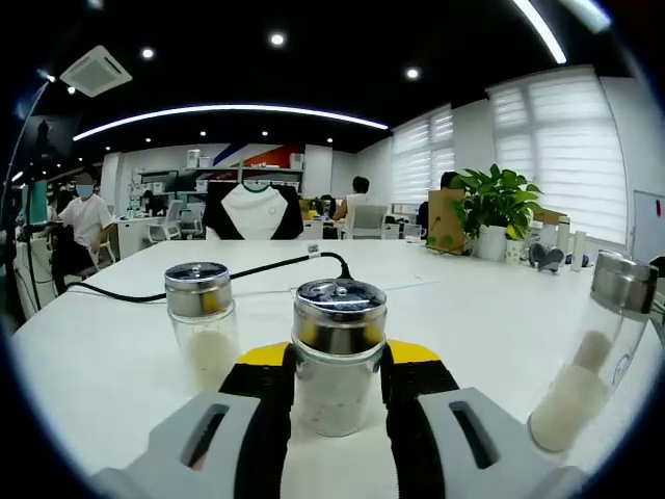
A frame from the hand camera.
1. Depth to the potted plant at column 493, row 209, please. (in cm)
60.6
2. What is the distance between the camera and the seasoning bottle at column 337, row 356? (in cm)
8.4
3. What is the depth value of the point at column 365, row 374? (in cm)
8.8
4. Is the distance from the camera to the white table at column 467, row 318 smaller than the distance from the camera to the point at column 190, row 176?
Yes
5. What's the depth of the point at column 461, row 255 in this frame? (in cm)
73.7
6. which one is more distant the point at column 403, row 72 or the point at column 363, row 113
point at column 363, row 113
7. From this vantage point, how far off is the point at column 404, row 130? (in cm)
354.7
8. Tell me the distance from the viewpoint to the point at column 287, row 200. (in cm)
102.2
